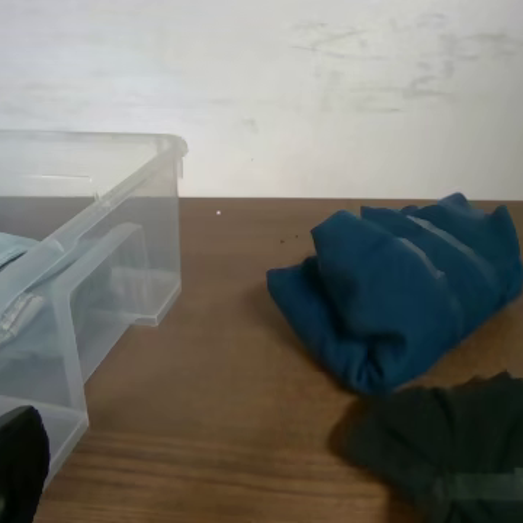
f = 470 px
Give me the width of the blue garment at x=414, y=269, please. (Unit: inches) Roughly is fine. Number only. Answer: 4
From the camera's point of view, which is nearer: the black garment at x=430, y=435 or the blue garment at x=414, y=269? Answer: black garment
